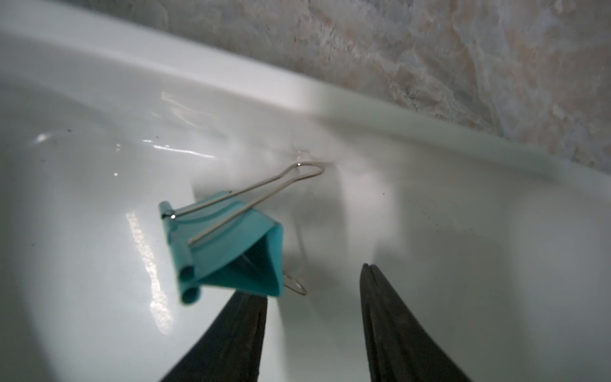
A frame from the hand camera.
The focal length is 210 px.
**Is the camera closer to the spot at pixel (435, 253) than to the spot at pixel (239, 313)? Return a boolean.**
false

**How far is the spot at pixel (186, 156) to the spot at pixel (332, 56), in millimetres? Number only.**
81

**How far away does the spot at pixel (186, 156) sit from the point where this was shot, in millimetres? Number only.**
93

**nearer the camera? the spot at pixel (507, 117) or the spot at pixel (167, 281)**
spot at pixel (167, 281)

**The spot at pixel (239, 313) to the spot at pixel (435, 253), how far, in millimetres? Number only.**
99

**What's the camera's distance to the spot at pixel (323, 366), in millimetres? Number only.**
108

